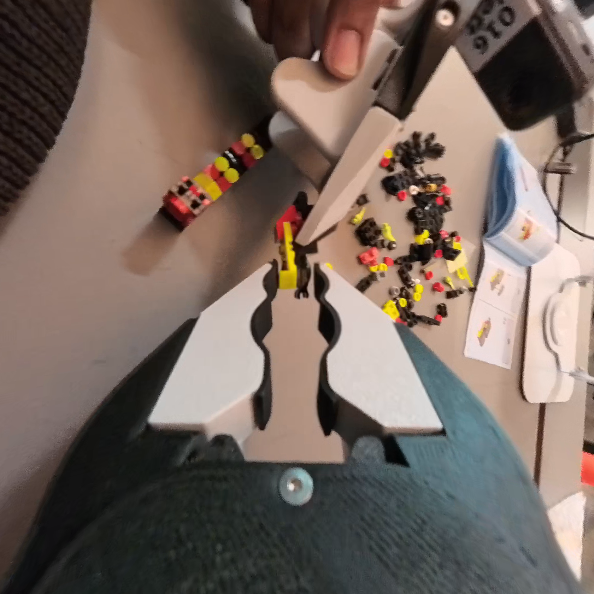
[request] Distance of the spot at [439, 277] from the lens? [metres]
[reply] ~0.284 meters.
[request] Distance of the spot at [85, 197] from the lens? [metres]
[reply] ~0.140 meters.
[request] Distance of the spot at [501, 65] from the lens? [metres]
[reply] ~0.158 meters.
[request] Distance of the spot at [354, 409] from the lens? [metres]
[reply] ~0.068 meters.
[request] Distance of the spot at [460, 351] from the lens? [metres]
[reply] ~0.303 meters.
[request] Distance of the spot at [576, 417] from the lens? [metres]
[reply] ~0.465 meters.
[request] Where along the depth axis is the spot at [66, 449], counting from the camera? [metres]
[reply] ~0.139 meters.
